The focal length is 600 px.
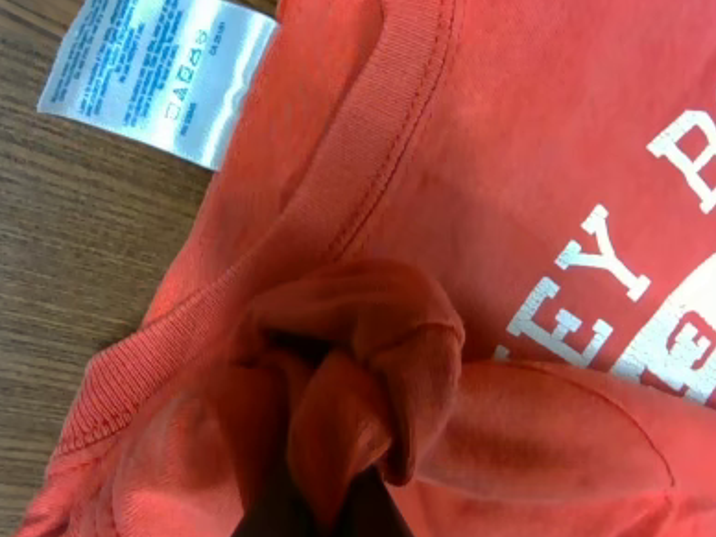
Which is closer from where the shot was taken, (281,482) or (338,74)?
(281,482)

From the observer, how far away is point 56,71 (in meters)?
0.114

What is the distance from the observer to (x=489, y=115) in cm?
15.8

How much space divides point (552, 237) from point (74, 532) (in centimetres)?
15.0

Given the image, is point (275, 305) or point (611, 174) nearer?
point (275, 305)

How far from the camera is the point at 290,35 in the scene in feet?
0.429

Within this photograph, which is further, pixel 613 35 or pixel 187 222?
pixel 613 35

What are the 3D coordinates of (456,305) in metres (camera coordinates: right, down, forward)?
(0.028, 0.010, 0.173)

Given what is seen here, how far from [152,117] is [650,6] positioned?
0.449 feet

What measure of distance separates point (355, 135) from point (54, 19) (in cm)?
6.8

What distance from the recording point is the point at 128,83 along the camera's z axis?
121 millimetres

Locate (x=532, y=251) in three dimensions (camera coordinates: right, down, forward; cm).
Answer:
(5.1, -0.5, 17.8)

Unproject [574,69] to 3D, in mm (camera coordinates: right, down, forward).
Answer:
(59, -54, 164)

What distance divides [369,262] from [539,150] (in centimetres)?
5.9

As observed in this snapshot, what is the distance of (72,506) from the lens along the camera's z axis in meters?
0.142

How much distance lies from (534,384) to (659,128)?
0.283 feet

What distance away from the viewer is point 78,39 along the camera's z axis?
0.374 feet

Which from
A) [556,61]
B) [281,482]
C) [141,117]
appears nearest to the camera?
[281,482]

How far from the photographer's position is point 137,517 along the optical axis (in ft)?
0.408

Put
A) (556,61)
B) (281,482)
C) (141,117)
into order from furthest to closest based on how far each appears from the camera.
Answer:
(556,61)
(141,117)
(281,482)

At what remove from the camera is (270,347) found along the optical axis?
139 mm

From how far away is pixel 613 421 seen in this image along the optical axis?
0.695 feet

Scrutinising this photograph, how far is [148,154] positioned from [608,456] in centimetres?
18.1
